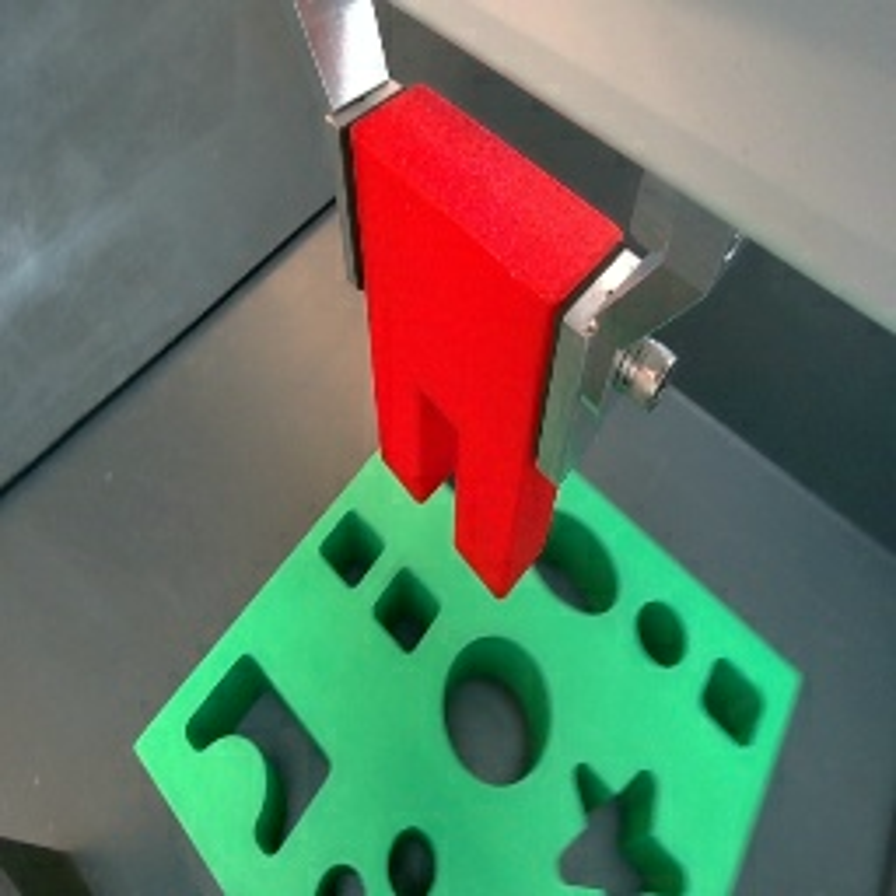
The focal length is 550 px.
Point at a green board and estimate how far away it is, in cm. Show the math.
Position in the image: (631, 687)
Opposite edges: (190, 677), (796, 677)
Size in the image = 796 - 190 = 606 px
Actual size ~ 29.9 cm
Depth = focal length * actual size / size in the image = 550 * 29.9 / 606 = 27.1 cm
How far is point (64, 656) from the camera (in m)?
0.309
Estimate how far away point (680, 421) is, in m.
0.399
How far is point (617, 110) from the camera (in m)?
0.076
